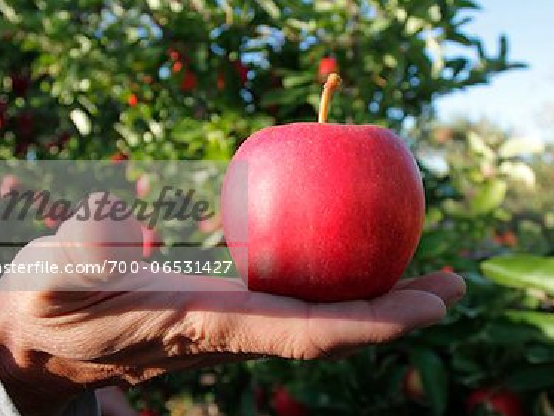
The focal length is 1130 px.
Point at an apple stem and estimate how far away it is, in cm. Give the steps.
Location: (327, 95)
Opposite edges: (320, 124), (334, 73)
Size in pixels = √((334 − 320)² + (124 − 73)²) = 53 px
Actual size ≈ 2.2 cm
Depth = focal length × actual size / size in pixels = 1130 × 2.2 / 53 = 46.9 cm
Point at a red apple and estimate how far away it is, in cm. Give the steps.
Location: (323, 208)
Opposite edges: (225, 217), (424, 202)
Size in pixels = √((424 − 225)² + (217 − 202)²) = 200 px
Actual size ≈ 7.9 cm
Depth = focal length × actual size / size in pixels = 1130 × 7.9 / 200 = 44.6 cm
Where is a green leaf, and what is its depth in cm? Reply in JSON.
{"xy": [536, 274], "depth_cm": 70.4}
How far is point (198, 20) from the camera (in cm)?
83.9
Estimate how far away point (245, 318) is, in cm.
40.3
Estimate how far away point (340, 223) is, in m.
0.445
